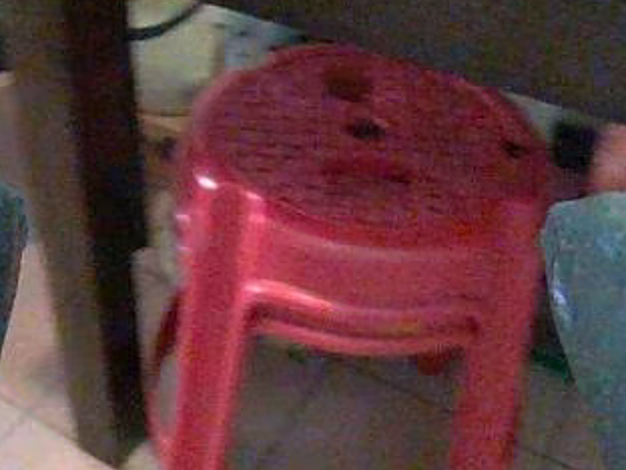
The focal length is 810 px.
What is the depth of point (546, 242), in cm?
10.1
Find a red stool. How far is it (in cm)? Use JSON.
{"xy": [356, 286], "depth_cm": 54.3}
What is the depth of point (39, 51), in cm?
57.9
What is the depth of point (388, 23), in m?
0.423
